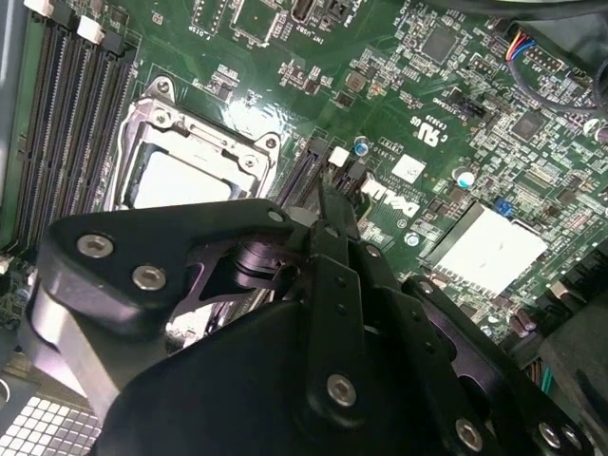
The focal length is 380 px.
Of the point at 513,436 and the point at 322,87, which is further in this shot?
the point at 322,87

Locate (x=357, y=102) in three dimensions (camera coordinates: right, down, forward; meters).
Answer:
(0.026, -0.057, 0.175)

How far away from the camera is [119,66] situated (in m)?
0.168

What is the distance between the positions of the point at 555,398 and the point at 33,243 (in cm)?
31.7

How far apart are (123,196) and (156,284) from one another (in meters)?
0.148

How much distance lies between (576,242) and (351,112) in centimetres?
14.7

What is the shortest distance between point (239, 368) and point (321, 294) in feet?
0.092

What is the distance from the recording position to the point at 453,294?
22.9 cm

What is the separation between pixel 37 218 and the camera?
0.212m

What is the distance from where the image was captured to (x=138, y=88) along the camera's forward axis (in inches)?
6.91

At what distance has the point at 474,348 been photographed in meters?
0.104

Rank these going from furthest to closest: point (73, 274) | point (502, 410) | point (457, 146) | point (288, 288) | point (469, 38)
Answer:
1. point (457, 146)
2. point (469, 38)
3. point (288, 288)
4. point (502, 410)
5. point (73, 274)

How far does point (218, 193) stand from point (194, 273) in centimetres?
10.1

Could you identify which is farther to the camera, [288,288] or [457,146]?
[457,146]

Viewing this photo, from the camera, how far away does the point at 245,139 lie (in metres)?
0.186

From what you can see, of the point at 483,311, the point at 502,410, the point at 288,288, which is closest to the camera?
the point at 502,410

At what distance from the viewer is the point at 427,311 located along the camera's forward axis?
11.7cm

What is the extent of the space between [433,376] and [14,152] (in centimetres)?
22.3

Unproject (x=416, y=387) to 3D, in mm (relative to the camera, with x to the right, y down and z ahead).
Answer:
(23, 33, 75)

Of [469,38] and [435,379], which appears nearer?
[435,379]

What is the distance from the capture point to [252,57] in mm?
168

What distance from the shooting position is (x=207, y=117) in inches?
7.14

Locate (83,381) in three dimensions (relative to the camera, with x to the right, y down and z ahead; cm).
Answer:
(-4.0, 2.9, 6.8)
